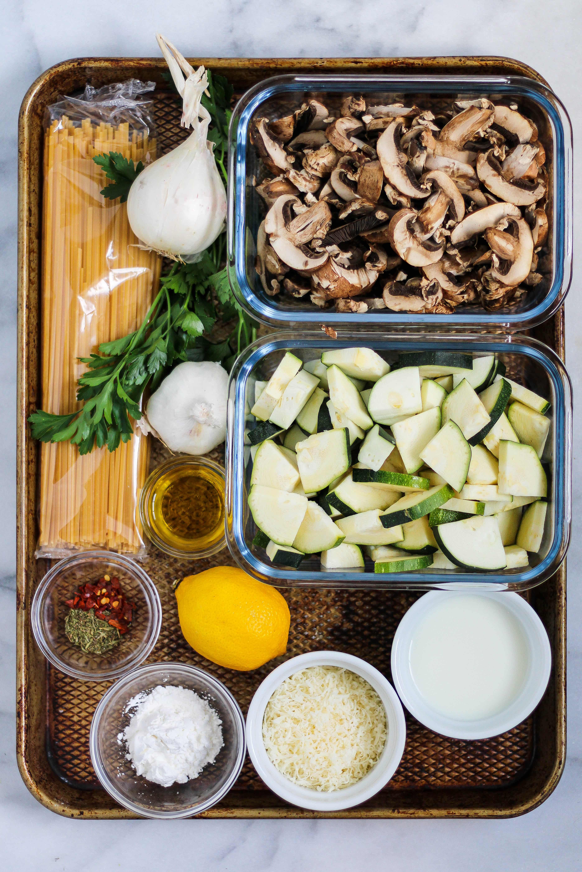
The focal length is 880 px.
The 3D distance between the clear plastic pasta bag near (89, 309) and the rusted metal baking tray near (315, 612) comes to 23.0 cm.
The camera sees the glass storage container near (388, 346) at a depth of 50.4 cm.
Relative to the camera, the rusted metal baking tray near (315, 612) sits at a depth of 54.3 cm.
The estimated depth of the glass container of zucchini near (400, 460) from the camera is 49.4 cm.
As the crow flies, the glass storage container near (388, 346) to the white ramekin near (368, 779) is 25.4 cm.
The white ramekin near (368, 779) sits 52.0 cm from the camera.
